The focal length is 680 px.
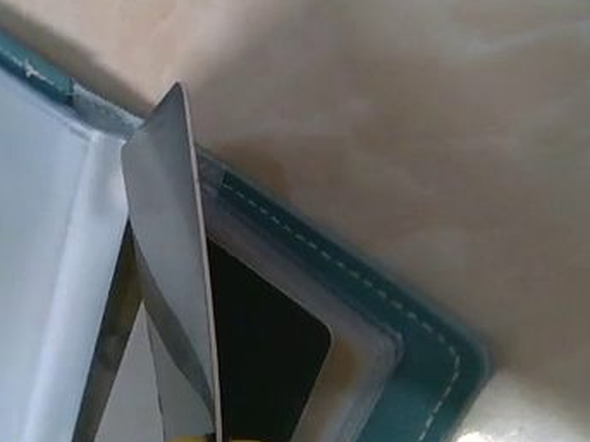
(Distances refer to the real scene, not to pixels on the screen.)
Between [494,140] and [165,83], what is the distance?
0.067 meters

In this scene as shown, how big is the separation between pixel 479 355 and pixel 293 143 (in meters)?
0.047

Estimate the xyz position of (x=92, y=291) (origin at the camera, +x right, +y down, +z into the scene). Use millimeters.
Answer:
(-45, 16, 146)

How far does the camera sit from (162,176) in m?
0.109

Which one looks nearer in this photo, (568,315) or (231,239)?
(568,315)

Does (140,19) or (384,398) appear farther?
(140,19)

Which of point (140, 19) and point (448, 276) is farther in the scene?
point (140, 19)

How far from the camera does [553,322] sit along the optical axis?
10.4 cm

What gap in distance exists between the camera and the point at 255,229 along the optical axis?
12.8 cm

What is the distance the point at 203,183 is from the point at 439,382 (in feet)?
0.188

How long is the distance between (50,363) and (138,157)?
0.203ft

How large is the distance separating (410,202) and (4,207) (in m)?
0.096

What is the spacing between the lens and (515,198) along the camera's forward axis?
104 mm

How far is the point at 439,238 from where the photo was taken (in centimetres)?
11.1

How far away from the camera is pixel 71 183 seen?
0.136 meters

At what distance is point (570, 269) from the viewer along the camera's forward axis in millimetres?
101

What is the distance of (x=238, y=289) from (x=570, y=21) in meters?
0.068

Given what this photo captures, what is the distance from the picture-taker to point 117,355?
147mm

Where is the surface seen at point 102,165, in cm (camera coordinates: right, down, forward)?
(-3.9, -1.1, 13.5)

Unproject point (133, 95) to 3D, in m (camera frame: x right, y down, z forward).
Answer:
(-0.035, -0.027, 0.143)

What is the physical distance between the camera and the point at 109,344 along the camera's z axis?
0.149 meters
